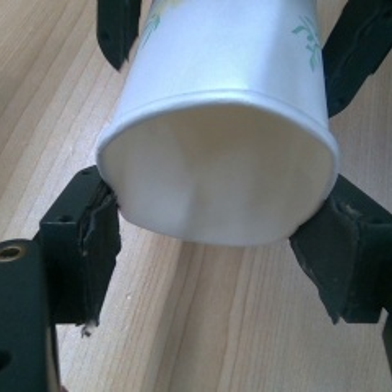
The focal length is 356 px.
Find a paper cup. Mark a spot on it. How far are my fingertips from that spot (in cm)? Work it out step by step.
Where the fingertips would meet: at (214, 202), depth ~ 11.2 cm
Paper cup: at (218, 123), depth ~ 7.2 cm
Forward = object depth - fingertip depth = 7.2 - 11.2 = -4.0 cm
Right of the fingertips ~ -0.3 cm
Down from the fingertips ~ -1.7 cm
Distance = sqrt(forward**2 + right**2 + down**2) = sqrt((-4.0)**2 + (-0.3)**2 + (-1.7)**2) = 4.4 cm
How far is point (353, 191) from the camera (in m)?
0.090
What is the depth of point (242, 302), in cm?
15.7
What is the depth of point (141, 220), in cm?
9.9
